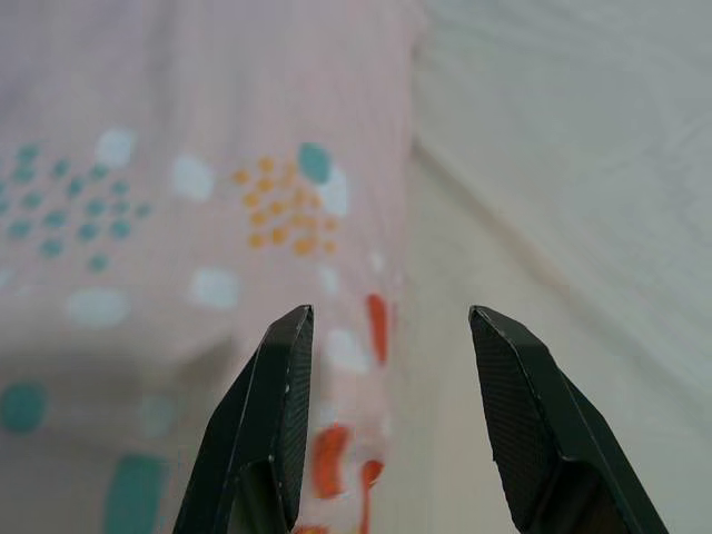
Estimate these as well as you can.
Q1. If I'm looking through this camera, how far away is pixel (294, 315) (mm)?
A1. 104 mm

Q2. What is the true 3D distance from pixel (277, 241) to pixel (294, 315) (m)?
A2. 0.13 m

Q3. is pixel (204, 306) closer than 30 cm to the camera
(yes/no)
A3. yes

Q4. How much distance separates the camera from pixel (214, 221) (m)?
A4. 0.22 m

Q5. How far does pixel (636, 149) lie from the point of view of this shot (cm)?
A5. 44 cm

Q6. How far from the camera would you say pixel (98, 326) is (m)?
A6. 0.18 m

